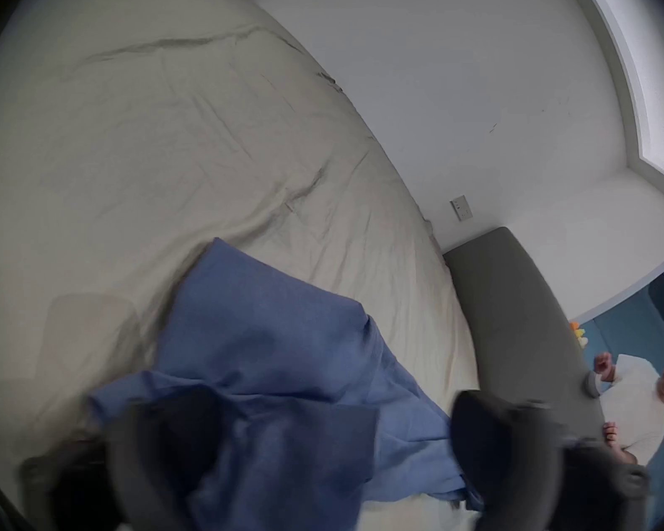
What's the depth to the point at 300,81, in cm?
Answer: The point at 300,81 sits about 49.8 cm away.
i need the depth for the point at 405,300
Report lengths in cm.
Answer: 40.0 cm, roughly.
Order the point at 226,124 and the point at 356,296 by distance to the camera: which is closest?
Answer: I'd say the point at 226,124.
